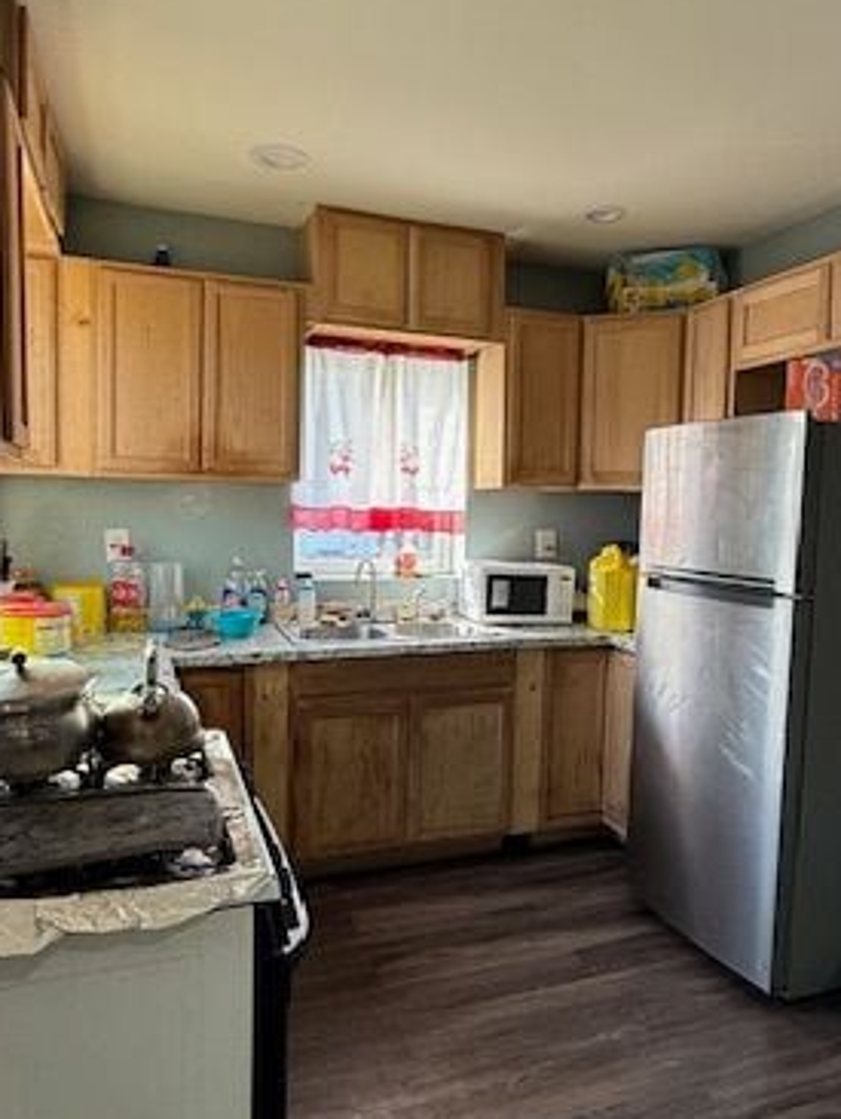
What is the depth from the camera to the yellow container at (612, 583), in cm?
353.3
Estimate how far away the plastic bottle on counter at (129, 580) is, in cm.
316.9
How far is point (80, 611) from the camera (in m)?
3.065
